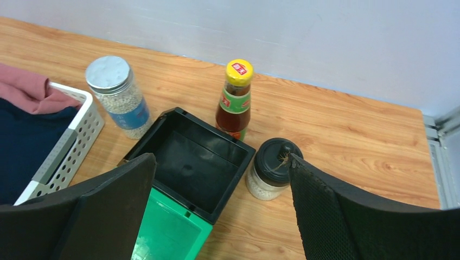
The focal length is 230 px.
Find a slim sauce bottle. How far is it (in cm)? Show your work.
Location: (234, 108)
Opposite edges: (221, 95), (250, 101)
Size in pixels = sqrt((250 - 221)^2 + (101 - 95)^2) = 30 px
Real size ≈ 3.8 cm
Depth = focal length * real size / size in pixels = 230 * 3.8 / 30 = 29.1 cm
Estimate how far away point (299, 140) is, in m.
0.440
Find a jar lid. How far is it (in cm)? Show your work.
Location: (107, 73)
Opposite edges: (85, 75), (131, 75)
Size in pixels = 131 - 85 = 46 px
Real size ≈ 5.8 cm
Depth = focal length * real size / size in pixels = 230 * 5.8 / 46 = 29.0 cm
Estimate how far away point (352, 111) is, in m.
0.480
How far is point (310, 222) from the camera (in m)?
0.105
